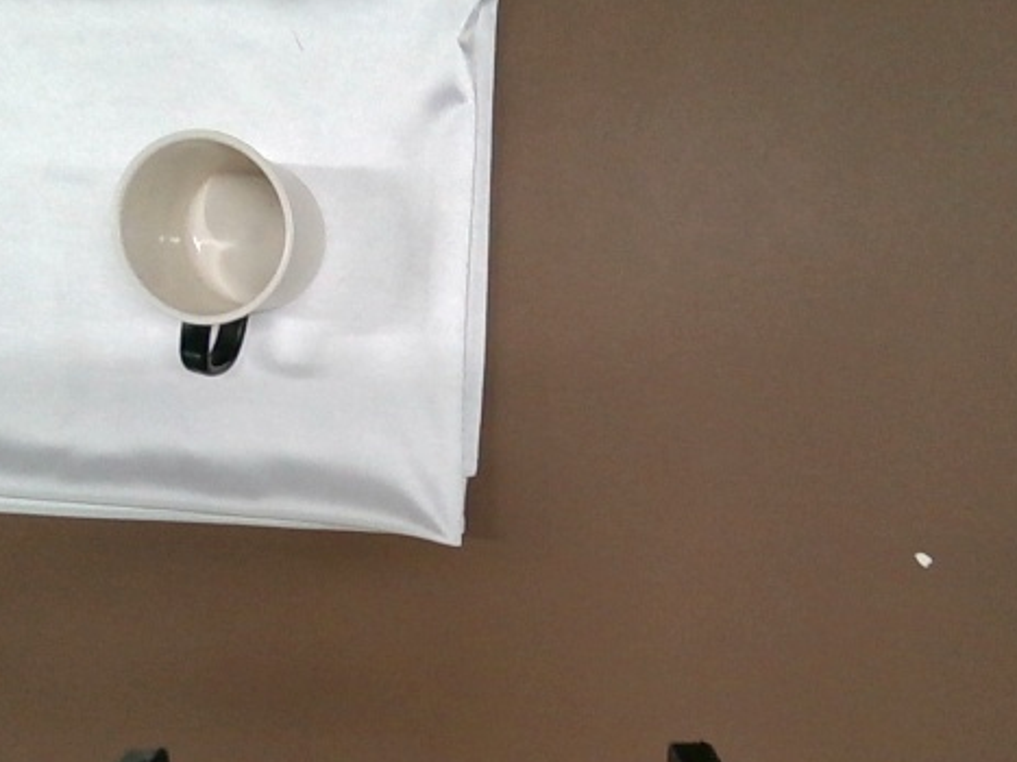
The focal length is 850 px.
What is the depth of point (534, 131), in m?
0.484
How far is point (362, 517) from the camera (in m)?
0.519
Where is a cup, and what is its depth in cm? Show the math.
Position in the image: (218, 225)
Edges: (139, 284), (306, 191)
Size in the image = √((306 - 139)² + (284 - 191)²) = 191 px
Actual size ≈ 10.5 cm
Depth = focal length × actual size / size in the image = 850 × 10.5 / 191 = 46.7 cm
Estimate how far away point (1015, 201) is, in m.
0.471
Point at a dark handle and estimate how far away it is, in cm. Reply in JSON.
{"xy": [207, 345], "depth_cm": 48.7}
